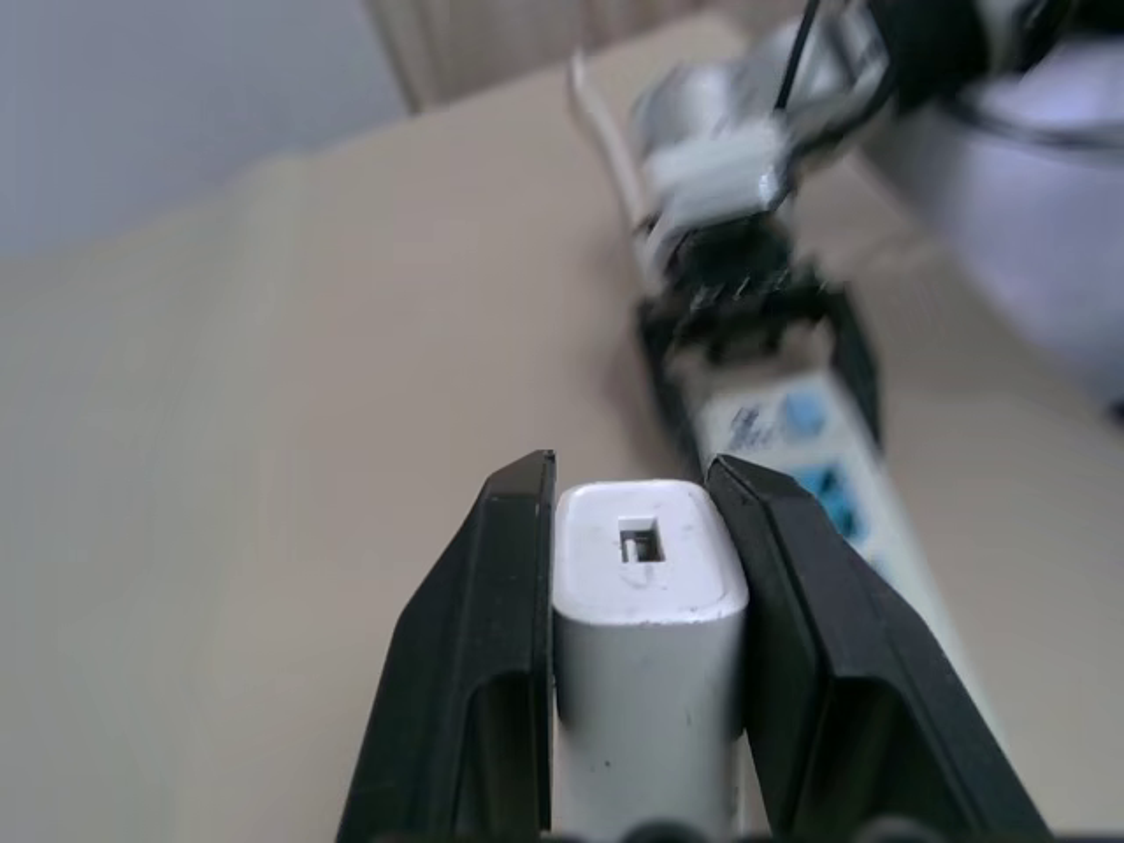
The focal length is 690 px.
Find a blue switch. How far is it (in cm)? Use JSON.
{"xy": [801, 408], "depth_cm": 26.0}
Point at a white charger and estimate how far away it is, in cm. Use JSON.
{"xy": [650, 580], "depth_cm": 7.5}
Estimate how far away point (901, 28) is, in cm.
29.1
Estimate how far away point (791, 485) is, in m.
0.08
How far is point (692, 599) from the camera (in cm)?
7.2
